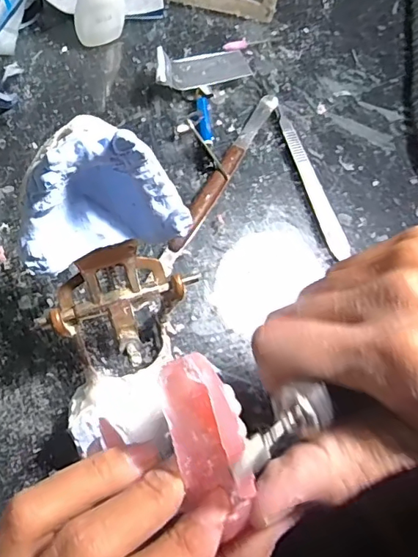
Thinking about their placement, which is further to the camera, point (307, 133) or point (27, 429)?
point (307, 133)

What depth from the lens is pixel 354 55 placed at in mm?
365

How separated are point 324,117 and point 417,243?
0.632ft

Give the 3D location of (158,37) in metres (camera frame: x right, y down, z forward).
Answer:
(-0.037, -0.178, 0.337)

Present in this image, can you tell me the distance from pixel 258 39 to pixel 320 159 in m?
0.10

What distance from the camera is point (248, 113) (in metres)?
0.33

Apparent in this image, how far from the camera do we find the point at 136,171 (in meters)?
0.18

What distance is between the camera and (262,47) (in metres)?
0.35

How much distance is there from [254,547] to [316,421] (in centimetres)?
4.3

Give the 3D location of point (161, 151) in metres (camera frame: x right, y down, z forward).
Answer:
(-0.033, -0.086, 0.317)

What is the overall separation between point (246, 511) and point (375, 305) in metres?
0.07

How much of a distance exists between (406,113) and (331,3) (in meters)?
0.11

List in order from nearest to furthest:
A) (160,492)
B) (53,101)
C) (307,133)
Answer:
1. (160,492)
2. (53,101)
3. (307,133)

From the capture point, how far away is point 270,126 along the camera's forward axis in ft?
1.09

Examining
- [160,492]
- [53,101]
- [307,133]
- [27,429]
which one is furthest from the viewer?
[307,133]

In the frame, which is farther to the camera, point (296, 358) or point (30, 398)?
point (30, 398)

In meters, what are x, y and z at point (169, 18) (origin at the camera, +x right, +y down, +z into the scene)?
(-0.030, -0.195, 0.343)

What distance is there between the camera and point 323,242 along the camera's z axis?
1.036ft

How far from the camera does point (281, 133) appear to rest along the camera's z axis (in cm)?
33.2

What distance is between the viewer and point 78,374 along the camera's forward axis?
10.48 inches

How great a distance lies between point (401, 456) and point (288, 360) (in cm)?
4.5

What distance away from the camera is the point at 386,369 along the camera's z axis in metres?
0.15

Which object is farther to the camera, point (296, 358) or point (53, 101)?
point (53, 101)
